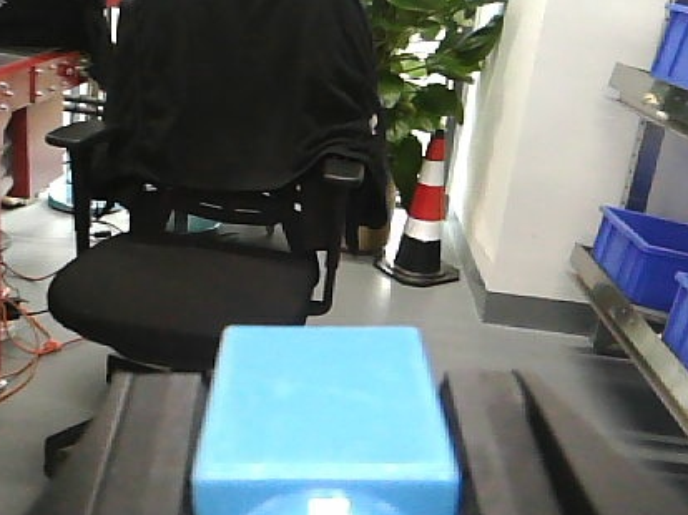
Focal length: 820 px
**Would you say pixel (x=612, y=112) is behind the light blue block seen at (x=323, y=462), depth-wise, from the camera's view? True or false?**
True

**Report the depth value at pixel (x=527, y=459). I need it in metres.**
~0.094 metres

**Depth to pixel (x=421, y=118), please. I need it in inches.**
~114.0 inches

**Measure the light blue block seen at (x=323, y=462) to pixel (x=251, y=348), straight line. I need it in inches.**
~0.9 inches

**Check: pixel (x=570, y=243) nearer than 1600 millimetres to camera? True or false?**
False

